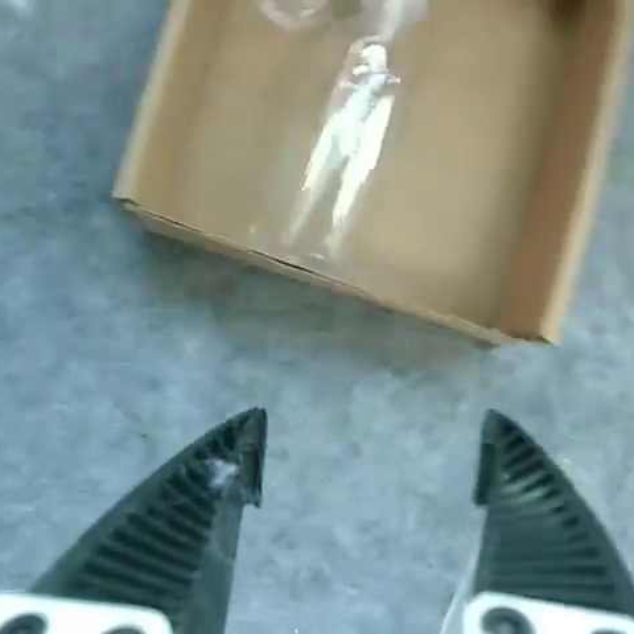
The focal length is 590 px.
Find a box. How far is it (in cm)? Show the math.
Position in the image: (548, 252)
Edges: (150, 71), (602, 181)
Size in the image = sqrt((602 - 150)^2 + (181 - 71)^2) = 465 px
Actual size: about 15.7 cm
Depth = focal length * actual size / size in the image = 590 * 15.7 / 465 = 19.9 cm
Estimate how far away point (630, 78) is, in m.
0.26
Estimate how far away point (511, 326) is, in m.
0.22
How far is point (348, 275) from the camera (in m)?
0.24
